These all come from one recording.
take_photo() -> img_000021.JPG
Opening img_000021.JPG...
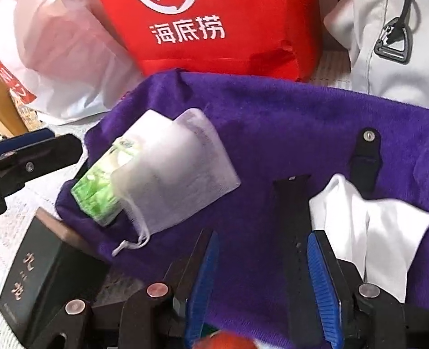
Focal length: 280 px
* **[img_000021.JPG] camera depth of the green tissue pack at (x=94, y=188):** 10 inches
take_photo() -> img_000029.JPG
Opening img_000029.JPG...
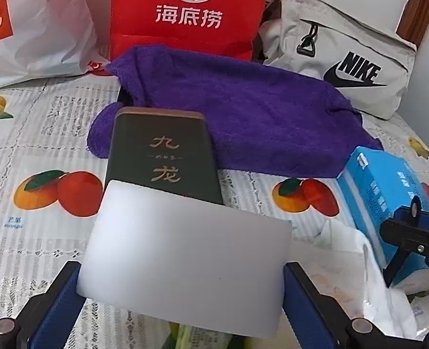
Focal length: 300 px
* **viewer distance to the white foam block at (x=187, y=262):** 4 inches
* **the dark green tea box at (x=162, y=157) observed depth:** 8 inches
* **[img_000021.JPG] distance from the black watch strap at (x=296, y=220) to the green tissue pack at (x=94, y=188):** 8 inches
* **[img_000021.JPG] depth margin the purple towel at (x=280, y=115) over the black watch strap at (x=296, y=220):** 3 inches
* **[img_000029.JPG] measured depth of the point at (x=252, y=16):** 16 inches
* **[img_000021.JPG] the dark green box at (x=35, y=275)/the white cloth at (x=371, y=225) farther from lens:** The dark green box
